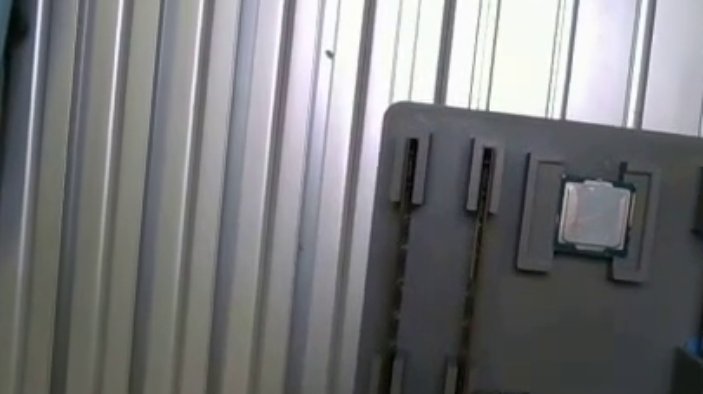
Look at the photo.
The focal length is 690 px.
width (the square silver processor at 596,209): 3.4 centimeters
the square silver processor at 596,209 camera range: 33.0 centimeters
